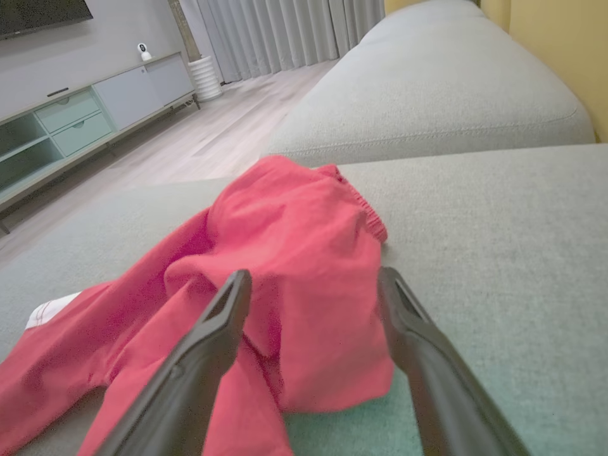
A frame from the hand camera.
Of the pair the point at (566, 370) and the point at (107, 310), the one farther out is the point at (107, 310).
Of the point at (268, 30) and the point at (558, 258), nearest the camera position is the point at (558, 258).
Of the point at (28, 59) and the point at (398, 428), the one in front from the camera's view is the point at (398, 428).
